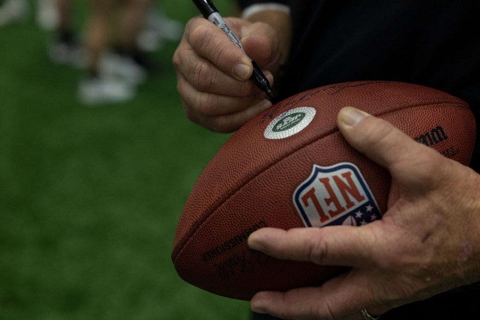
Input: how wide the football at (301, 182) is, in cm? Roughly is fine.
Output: 14 centimeters.
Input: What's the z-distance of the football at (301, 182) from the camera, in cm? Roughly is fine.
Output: 50 centimeters.
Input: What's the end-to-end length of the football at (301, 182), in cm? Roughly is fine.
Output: 26 centimeters.
